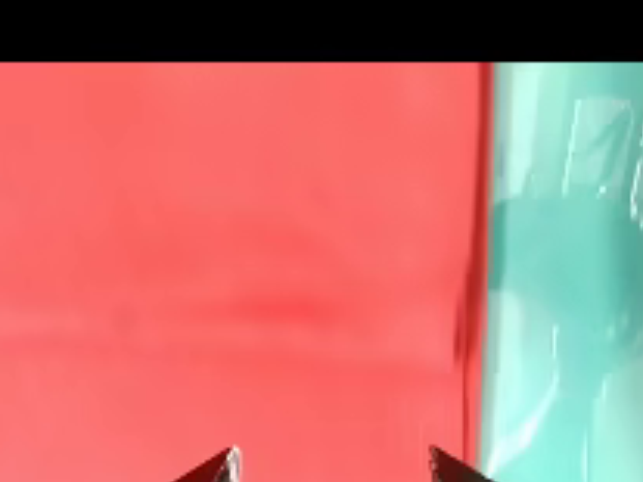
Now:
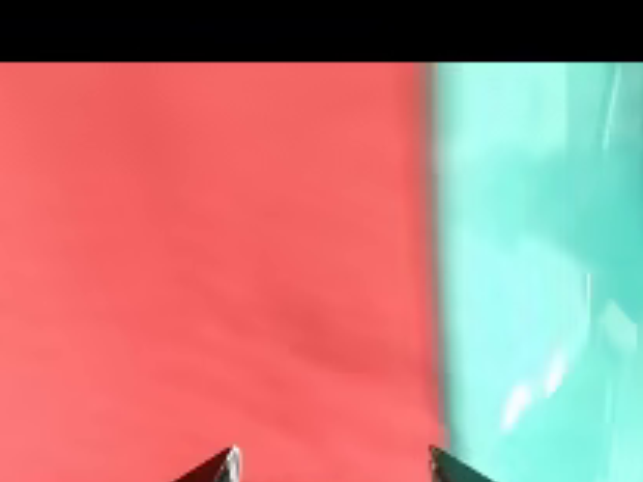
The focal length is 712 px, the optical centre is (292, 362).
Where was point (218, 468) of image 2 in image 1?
on the gripper
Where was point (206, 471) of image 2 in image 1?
on the gripper
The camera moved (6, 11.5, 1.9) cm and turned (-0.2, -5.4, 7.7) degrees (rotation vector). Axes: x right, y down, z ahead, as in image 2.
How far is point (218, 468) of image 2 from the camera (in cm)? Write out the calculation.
In image 1: it moves with the camera, so can't triangulate
Depth ≈ 15.4 cm
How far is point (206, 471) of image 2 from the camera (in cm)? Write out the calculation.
In image 1: it moves with the camera, so can't triangulate
Depth ≈ 15.1 cm
